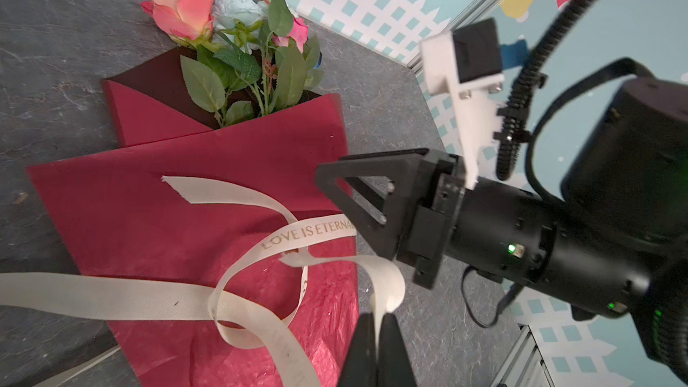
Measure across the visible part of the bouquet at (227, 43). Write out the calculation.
True size ~ 14.0 cm
Edges: (181, 68), (289, 10)
Size in the image = sqrt((289 - 181)**2 + (68 - 10)**2) = 123 px
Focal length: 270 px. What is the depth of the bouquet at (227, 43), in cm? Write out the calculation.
Distance from the camera = focal length * true size / size in the image = 270 * 14.0 / 123 = 30.7 cm
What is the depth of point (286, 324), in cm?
24.3
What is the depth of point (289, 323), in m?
0.24
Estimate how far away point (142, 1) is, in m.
0.32
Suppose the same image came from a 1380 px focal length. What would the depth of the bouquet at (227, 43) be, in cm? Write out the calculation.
Distance from the camera = focal length * true size / size in the image = 1380 * 14.0 / 123 = 157.1 cm
